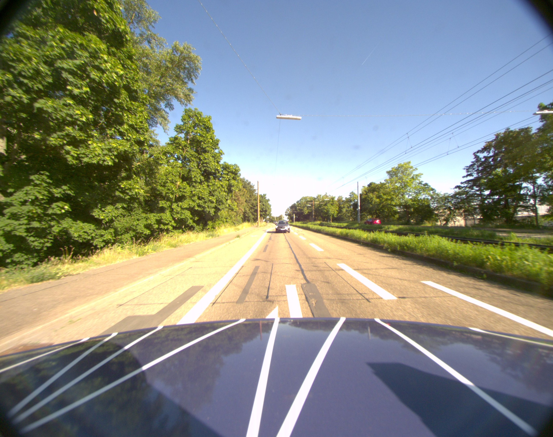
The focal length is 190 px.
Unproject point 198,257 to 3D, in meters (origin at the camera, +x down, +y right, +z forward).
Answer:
(1.70, -3.66, 9.02)

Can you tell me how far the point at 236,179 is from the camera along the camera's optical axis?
21160mm

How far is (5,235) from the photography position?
19.9 ft

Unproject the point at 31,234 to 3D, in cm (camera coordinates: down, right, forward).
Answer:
(48, -873, 688)

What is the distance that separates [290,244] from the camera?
1305cm

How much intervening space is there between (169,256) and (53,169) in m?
6.82

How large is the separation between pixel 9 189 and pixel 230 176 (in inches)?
561

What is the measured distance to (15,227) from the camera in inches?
250

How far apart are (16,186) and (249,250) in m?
9.42

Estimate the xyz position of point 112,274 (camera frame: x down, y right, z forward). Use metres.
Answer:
(1.77, -5.43, 6.39)

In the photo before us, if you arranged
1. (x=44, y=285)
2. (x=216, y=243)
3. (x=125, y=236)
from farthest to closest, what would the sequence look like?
(x=125, y=236) → (x=216, y=243) → (x=44, y=285)

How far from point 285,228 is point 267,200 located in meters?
30.1

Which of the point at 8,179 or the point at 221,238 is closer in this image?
the point at 8,179

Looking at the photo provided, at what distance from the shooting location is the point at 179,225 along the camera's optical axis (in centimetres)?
1702

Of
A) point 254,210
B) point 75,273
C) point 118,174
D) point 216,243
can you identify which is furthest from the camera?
point 254,210

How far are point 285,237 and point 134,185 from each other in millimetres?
11703

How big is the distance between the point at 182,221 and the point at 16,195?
1099 centimetres

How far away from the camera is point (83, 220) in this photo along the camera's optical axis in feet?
32.1

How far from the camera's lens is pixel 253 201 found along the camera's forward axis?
52.0 metres

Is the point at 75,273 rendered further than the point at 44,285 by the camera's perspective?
Yes

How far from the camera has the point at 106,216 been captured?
9.36 meters

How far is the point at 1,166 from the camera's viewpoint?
6925 millimetres

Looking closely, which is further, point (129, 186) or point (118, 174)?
point (118, 174)
